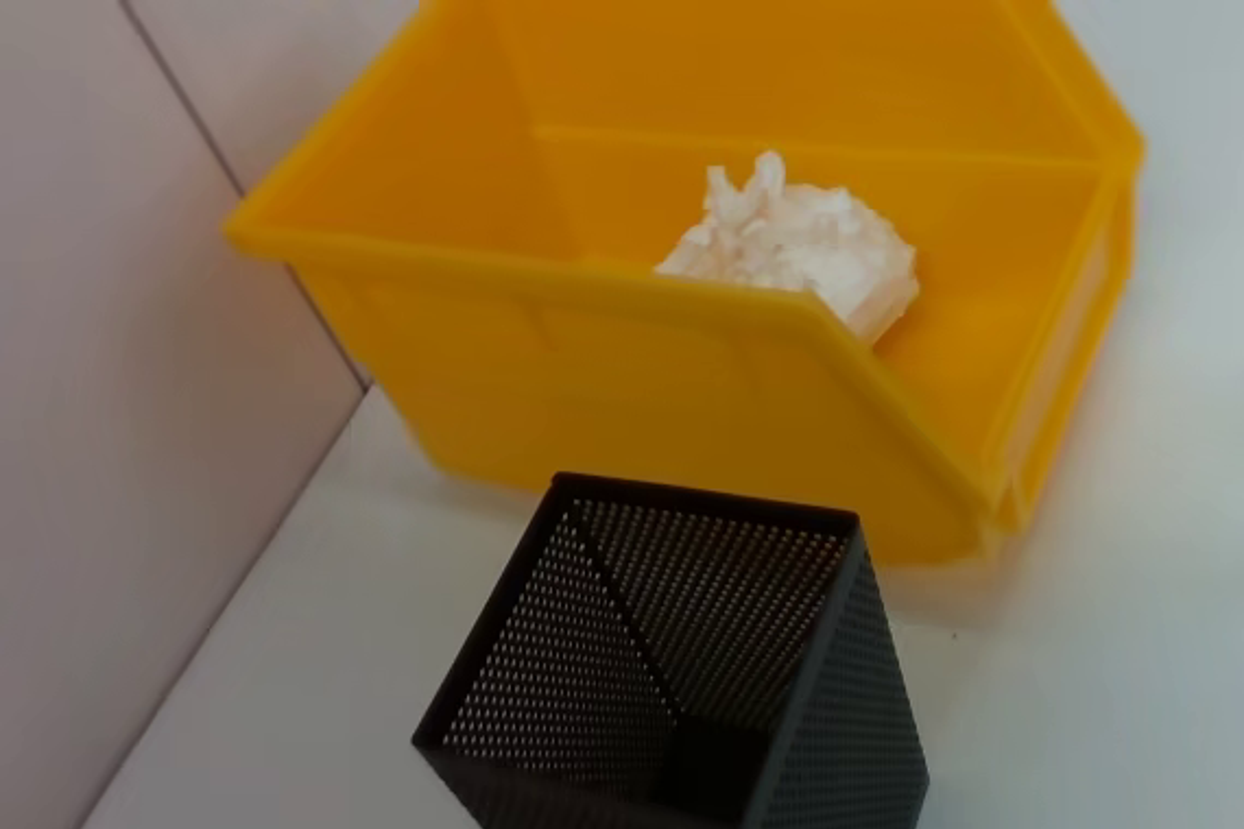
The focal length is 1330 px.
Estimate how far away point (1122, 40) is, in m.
0.521
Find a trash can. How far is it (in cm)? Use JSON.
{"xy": [671, 721], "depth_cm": 36.1}
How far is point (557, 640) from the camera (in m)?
0.300
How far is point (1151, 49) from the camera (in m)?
0.512
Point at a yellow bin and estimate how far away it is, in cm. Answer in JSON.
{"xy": [476, 212], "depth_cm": 45.2}
